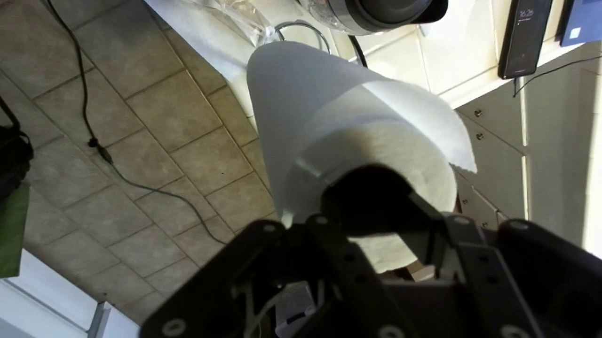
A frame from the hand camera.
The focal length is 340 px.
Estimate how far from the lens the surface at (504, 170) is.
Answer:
about 58.1 in
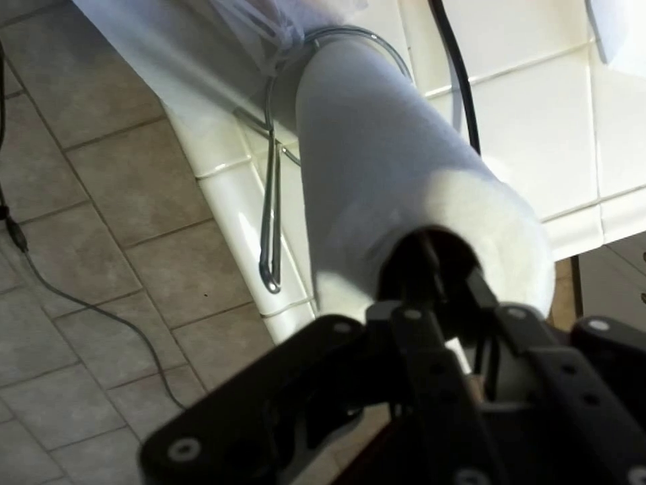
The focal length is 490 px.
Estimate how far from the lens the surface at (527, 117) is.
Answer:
about 17.1 in
